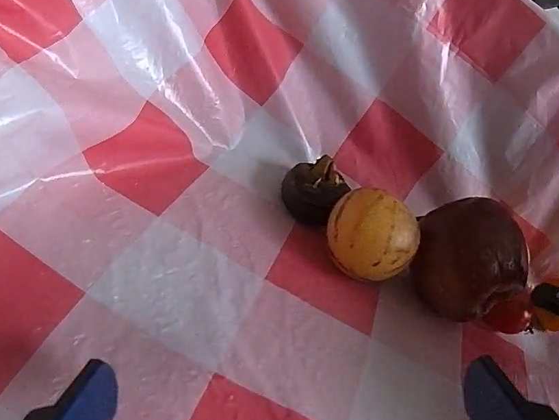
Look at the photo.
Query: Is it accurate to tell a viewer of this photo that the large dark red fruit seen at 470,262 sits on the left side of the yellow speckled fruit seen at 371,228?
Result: no
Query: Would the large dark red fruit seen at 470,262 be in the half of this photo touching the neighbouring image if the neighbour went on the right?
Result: yes
